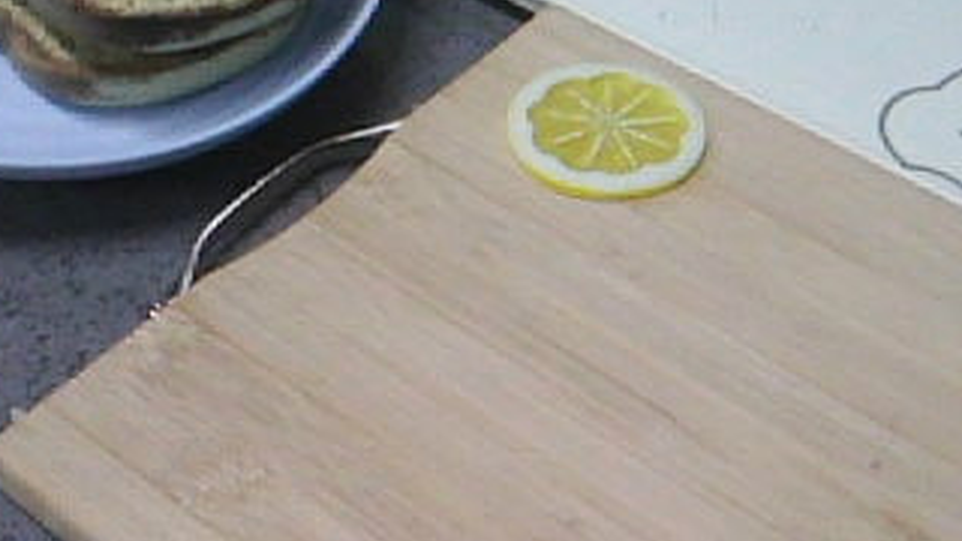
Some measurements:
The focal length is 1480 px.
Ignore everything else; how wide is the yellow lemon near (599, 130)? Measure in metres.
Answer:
Roughly 0.057 metres.
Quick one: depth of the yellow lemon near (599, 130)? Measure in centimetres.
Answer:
Roughly 43.5 centimetres.
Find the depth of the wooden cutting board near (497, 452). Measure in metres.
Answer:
Roughly 0.367 metres.
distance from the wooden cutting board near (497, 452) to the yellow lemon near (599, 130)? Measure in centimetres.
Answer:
Roughly 12.1 centimetres.
